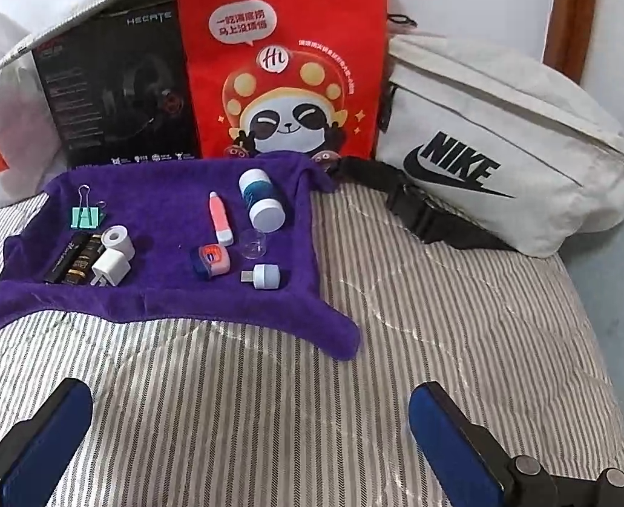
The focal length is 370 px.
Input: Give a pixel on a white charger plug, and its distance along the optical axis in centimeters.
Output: (109, 268), 32 cm
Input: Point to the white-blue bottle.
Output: (261, 199)
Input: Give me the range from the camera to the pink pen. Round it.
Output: 39 cm.
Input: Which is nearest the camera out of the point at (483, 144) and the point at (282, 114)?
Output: The point at (483, 144).
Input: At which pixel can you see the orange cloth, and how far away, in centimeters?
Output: I can't answer that: there isn't an orange cloth in the photo.
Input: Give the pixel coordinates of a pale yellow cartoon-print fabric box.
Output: The camera can't see the pale yellow cartoon-print fabric box from here.
